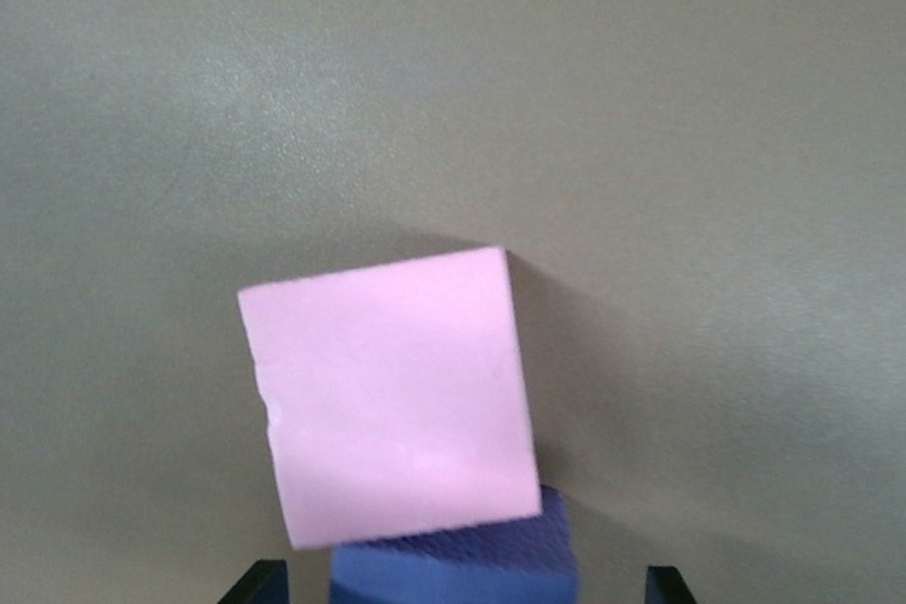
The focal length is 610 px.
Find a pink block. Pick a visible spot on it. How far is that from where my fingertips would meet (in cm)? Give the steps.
Where the fingertips would meet: pixel (467, 596), depth ~ 16.4 cm
Pink block: pixel (391, 382), depth ~ 13.5 cm
Forward = object depth - fingertip depth = 13.5 - 16.4 = -2.9 cm
Right of the fingertips ~ -1.5 cm
Down from the fingertips ~ -5.9 cm
Distance = sqrt(forward**2 + right**2 + down**2) = sqrt((-2.9)**2 + (-1.5)**2 + (-5.9)**2) = 6.7 cm
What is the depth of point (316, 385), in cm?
13.5
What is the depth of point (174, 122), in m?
0.184
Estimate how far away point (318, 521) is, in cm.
14.1
